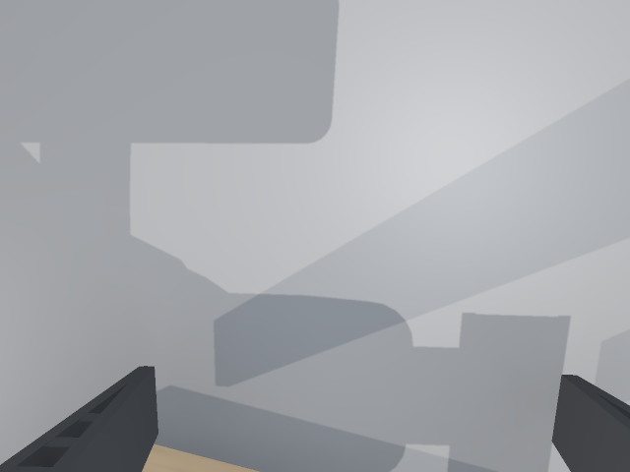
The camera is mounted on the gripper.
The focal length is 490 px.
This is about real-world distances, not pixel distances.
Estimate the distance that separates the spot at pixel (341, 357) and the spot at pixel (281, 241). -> 3.1 centimetres.
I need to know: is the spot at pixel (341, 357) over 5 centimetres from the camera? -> Yes.
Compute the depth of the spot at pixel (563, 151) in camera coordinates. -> 10.2 centimetres.
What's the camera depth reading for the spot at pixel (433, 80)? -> 9.9 centimetres.
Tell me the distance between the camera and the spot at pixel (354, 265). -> 10.9 centimetres.
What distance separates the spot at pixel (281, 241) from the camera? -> 10.8 centimetres.
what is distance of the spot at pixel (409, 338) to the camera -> 11.2 centimetres.
